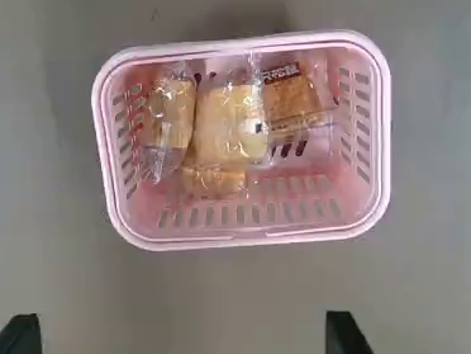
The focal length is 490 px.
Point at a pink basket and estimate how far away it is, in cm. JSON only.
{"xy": [323, 190], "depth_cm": 56.0}
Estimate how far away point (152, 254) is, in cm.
66.2
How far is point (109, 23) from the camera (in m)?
0.59
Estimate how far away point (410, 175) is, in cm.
61.5
